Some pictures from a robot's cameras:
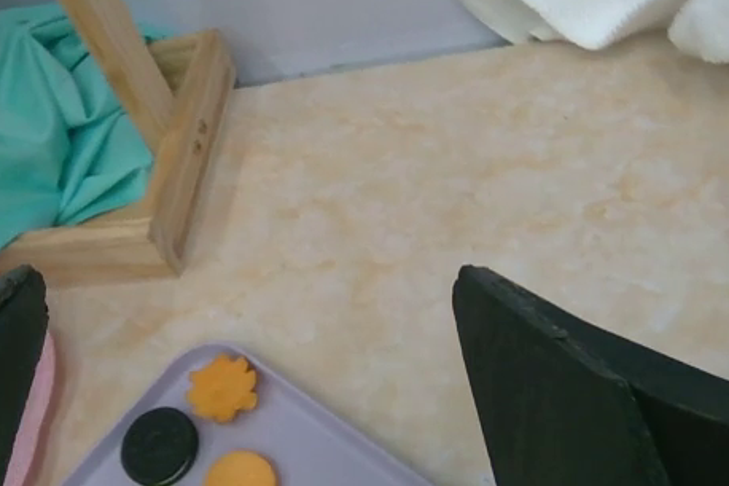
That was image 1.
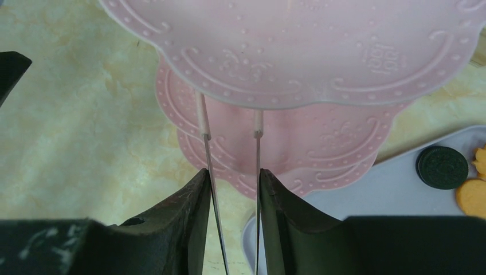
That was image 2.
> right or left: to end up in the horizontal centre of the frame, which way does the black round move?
left
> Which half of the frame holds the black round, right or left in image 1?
left
